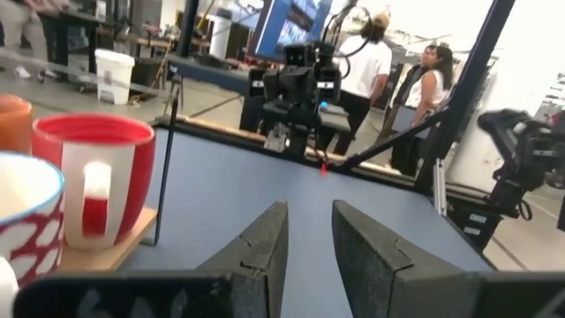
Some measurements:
How far away from the viewer does the spot at pixel (33, 25) sit (m)?
=> By my estimate, the spot at pixel (33, 25) is 3.27 metres from the camera.
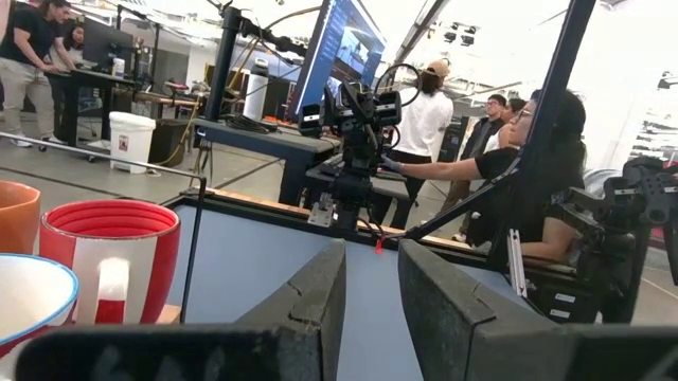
How far away from the viewer does the spot at pixel (255, 141) sit (m)?
=> By my estimate, the spot at pixel (255, 141) is 1.16 metres from the camera.
